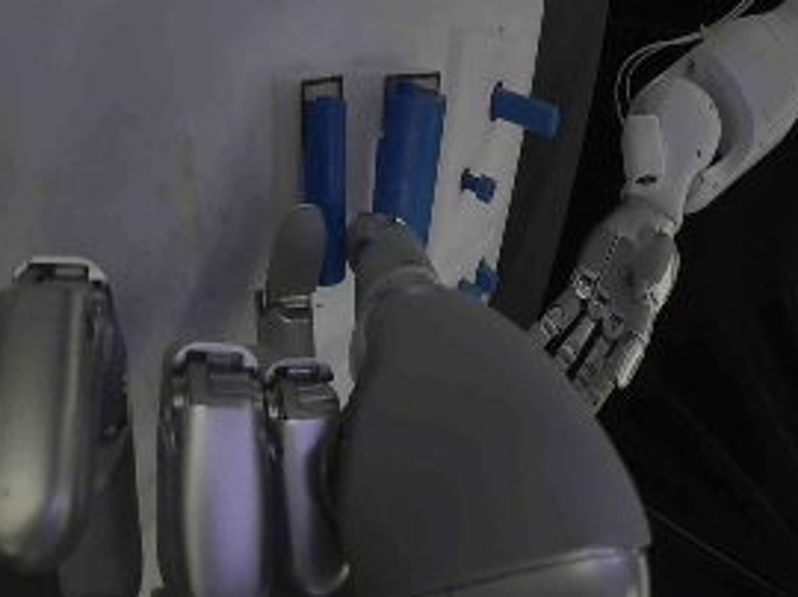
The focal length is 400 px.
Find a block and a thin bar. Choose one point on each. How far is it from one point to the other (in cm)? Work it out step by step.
Block: at (412, 152), depth ≈ 14.7 cm
Thin bar: at (329, 146), depth ≈ 12.5 cm
Offset across the image ≈ 3.1 cm
Depth offset = 14.7 − 12.5 = 2.2 cm
Straight-line distance = √(offset across the image² + depth offset²) = √(3.1² + 2.2²) = 3.8 cm
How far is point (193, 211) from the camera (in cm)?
11.9
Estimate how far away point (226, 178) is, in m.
0.12
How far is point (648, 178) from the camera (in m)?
0.34
